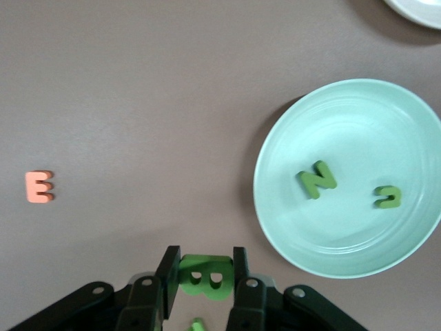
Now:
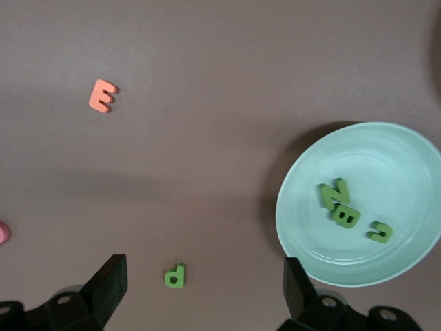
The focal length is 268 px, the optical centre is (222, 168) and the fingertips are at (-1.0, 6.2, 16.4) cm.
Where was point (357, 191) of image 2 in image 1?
[341, 165]
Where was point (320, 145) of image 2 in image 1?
[276, 135]
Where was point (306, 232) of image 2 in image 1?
[308, 231]
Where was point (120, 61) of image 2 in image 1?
[41, 145]
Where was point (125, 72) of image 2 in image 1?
[50, 154]
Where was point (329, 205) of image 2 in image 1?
[315, 193]
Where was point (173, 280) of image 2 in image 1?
out of view
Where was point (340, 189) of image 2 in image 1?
[323, 173]
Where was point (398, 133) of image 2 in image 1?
[352, 87]
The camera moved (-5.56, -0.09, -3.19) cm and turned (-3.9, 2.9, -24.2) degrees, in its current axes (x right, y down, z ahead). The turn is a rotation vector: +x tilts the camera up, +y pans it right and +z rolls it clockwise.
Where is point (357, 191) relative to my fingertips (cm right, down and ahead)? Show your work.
Same point in image 1: (341, 165)
Lens distortion: small
Without the rotation = (341, 165) rotated by (3.9, -2.9, 24.2) degrees = (320, 193)
Parallax in x = 320 - 357 = -37 px
Pixels from centre = 320 - 222 = 98 px
Depth = (focal length · move right - pixels from centre · move ahead) / parallax = (268 · (-5.56) - 98 · (-3.19)) / (-37) = (-1490.08 - (-312.62)) / (-37) = -1177.46 / (-37) = 31.8 cm
Right of the camera = (x - centre x) · depth / focal length = (357 - 222) · 31.8 / 268 = 16.0 cm
Down from the camera = (y - centre y) · depth / focal length = (191 - 168) · 31.8 / 268 = 2.7 cm
Offset = (right, down, depth) - fingertips = (16.0, 2.7, 31.8) - (-1.0, 6.2, 16.4) = (17.0, -3.5, 15.4) cm
Between the fingers? no
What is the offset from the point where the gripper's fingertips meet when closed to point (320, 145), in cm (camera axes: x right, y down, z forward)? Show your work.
Same point in image 1: (276, 135)
Lens distortion: small
Without the rotation = (276, 135) rotated by (3.9, -2.9, 24.2) degrees = (275, 140)
Parallax in x = 275 - 320 = -45 px
Pixels from centre = 275 - 222 = 53 px
Depth = (focal length · move right - pixels from centre · move ahead) / parallax = (268 · (-5.56) - 53 · (-3.19)) / (-45) = (-1490.08 - (-169.07)) / (-45) = -1321.01 / (-45) = 29.4 cm
Right of the camera = (x - centre x) · depth / focal length = (320 - 222) · 29.4 / 268 = 10.8 cm
Down from the camera = (y - centre y) · depth / focal length = (145 - 168) · 29.4 / 268 = -2.5 cm
Offset = (right, down, depth) - fingertips = (10.8, -2.5, 29.4) - (-1.0, 6.2, 16.4) = (11.8, -8.7, 13.0) cm
Between the fingers? no
